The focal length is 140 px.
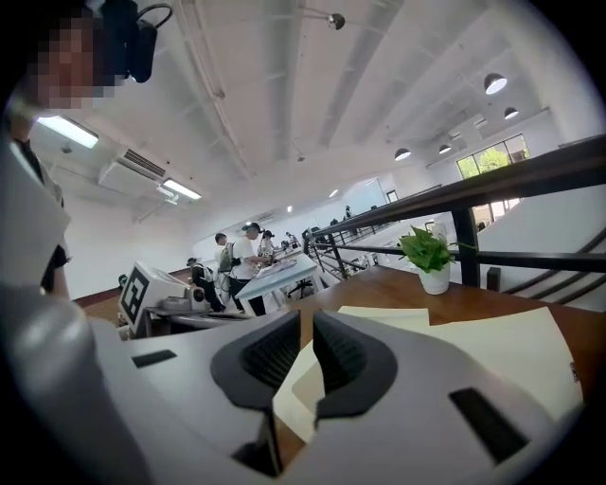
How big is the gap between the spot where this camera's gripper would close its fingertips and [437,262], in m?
0.398

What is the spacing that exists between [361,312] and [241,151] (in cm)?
382.5

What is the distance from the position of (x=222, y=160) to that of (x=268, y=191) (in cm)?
152.9

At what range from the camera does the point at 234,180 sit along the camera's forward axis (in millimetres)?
3878

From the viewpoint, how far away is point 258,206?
4.087 meters

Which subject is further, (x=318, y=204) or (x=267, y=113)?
(x=318, y=204)

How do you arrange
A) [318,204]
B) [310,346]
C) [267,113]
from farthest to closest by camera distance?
[318,204]
[267,113]
[310,346]

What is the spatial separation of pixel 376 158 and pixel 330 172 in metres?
1.726

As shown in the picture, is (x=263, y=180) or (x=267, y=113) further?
(x=263, y=180)

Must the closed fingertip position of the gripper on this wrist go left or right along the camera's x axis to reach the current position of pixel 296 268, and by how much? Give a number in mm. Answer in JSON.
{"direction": "left", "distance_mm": 93}

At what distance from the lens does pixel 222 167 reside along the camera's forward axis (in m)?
3.102

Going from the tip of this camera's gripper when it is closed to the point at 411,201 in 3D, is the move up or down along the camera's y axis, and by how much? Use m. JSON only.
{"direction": "up", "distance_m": 0.197}

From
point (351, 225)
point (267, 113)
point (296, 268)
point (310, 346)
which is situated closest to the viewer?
point (310, 346)

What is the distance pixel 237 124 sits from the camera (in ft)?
7.029

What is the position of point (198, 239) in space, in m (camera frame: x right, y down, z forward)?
(-3.485, -0.029, 3.958)

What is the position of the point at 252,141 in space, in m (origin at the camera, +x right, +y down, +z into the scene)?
(-1.243, -2.245, 2.772)

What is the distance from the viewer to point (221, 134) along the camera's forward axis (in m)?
2.085

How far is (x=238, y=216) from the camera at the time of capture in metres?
4.076

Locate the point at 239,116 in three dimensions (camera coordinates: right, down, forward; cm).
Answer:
(-124.9, -227.0, 200.7)

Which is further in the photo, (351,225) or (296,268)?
(296,268)

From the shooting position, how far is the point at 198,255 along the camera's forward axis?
13.360ft

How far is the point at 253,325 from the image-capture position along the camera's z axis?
72 millimetres

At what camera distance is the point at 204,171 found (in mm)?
2913

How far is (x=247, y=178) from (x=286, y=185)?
3.871 ft

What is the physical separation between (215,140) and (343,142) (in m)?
3.611

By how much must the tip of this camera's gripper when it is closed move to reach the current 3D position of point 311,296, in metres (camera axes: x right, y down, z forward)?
(0.033, 0.236, 0.590)

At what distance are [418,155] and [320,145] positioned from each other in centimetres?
393.3
